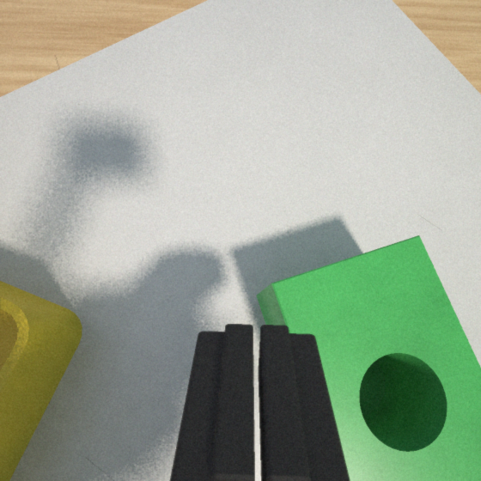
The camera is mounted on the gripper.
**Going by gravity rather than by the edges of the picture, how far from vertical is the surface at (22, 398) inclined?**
0°.

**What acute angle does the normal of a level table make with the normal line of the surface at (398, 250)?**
0°.

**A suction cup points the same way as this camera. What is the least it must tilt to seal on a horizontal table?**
15°.

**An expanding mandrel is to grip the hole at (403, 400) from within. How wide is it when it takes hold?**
2.7 cm.

